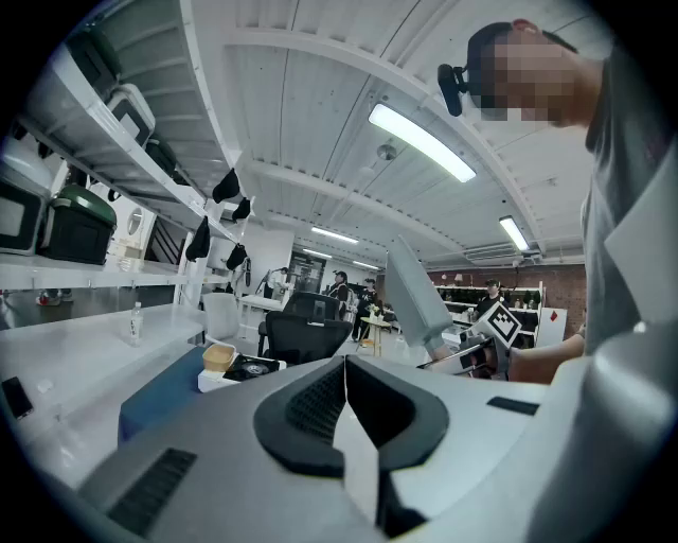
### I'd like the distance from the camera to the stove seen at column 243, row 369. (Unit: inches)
22

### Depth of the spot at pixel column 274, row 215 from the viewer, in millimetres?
4176

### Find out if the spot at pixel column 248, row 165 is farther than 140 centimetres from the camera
Yes

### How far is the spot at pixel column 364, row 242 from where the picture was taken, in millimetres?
4649

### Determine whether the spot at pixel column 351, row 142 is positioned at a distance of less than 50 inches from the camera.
No

